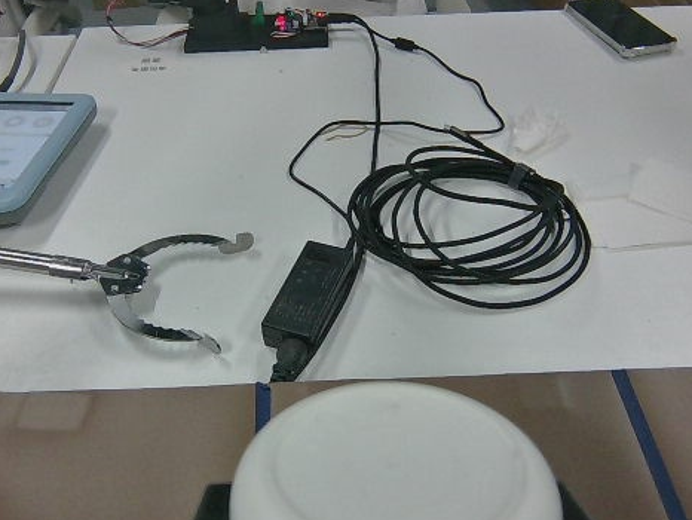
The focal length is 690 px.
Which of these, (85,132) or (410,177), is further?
(85,132)

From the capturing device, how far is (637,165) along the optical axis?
2.465ft

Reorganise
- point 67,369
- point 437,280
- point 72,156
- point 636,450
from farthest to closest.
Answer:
1. point 72,156
2. point 437,280
3. point 67,369
4. point 636,450

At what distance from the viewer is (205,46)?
0.947 metres

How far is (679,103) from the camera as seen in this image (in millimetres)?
835

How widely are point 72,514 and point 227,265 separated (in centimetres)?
29.6

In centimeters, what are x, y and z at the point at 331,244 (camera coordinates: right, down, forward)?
(-1.4, -1.5, 67.2)

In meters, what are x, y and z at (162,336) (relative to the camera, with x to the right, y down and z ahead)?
(-0.154, 0.064, 0.577)

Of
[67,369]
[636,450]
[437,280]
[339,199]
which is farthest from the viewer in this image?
[339,199]

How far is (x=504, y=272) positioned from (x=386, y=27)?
50.5 centimetres

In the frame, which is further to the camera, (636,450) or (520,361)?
(520,361)

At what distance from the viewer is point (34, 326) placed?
602 millimetres

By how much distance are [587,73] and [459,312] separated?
1.477 feet

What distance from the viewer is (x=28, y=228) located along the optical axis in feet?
2.279

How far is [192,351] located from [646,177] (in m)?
0.501

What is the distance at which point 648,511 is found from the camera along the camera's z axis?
0.400 metres

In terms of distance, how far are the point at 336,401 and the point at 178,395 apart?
1.100 feet

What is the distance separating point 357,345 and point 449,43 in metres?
0.537

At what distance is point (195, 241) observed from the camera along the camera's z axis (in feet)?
2.173

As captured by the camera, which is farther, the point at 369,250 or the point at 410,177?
the point at 410,177

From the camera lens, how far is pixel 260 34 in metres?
0.949

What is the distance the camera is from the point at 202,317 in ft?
1.990

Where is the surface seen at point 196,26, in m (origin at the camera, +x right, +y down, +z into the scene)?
(-0.204, -0.320, 0.945)
